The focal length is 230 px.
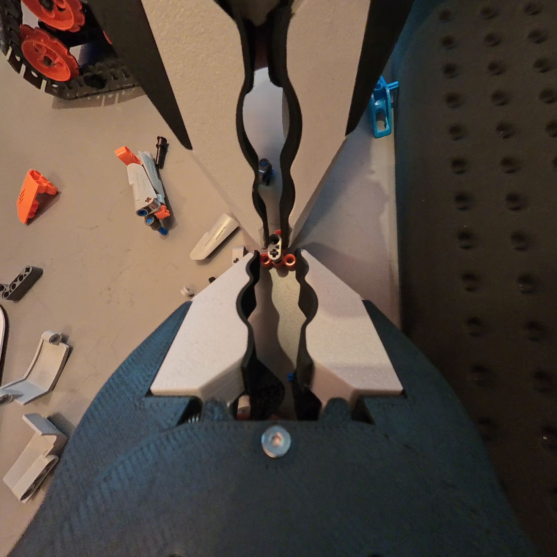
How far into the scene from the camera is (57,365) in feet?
0.53

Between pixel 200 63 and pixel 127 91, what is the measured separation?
0.21 m

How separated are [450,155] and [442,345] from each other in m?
0.10

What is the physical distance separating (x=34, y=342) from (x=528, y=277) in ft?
1.01

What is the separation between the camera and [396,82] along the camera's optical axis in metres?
0.15

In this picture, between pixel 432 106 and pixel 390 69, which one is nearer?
pixel 432 106

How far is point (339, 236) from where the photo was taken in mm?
153

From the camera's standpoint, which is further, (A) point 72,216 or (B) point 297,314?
(A) point 72,216

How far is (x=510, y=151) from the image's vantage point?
12.6 cm

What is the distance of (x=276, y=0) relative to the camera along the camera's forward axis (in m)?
0.08

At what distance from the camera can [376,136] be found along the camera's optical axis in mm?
161

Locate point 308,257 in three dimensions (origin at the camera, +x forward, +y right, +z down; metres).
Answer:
(0.121, 0.016, -0.011)

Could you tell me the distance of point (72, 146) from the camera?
0.685 feet

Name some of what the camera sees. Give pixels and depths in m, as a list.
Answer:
- short grey two-hole plastic link (276, 245): 0.135 m

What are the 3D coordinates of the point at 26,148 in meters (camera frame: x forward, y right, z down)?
(0.218, -0.235, -0.121)

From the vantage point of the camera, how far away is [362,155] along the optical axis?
0.532ft

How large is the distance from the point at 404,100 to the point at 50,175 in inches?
11.36

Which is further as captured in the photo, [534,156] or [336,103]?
[534,156]
